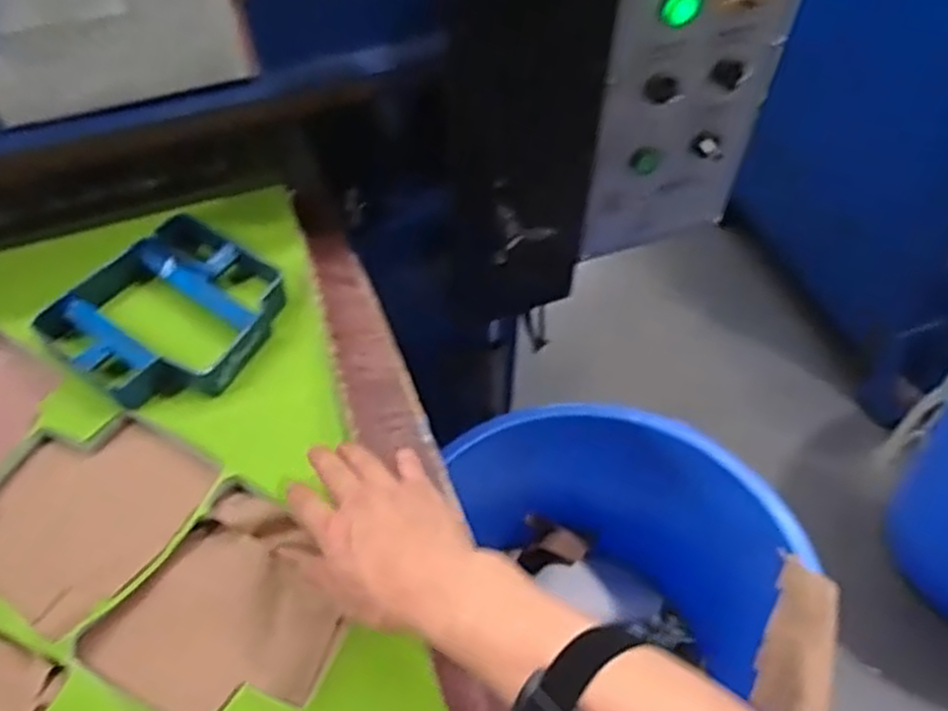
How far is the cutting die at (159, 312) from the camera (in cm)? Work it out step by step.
Edges: (95, 384), (238, 241)
True size ~ 17.6 cm
Size in pixels = sqrt((238 - 95)**2 + (384 - 241)**2) = 202 px
Focal length ~ 770 px
Distance = focal length * true size / size in pixels = 770 * 17.6 / 202 = 67.1 cm
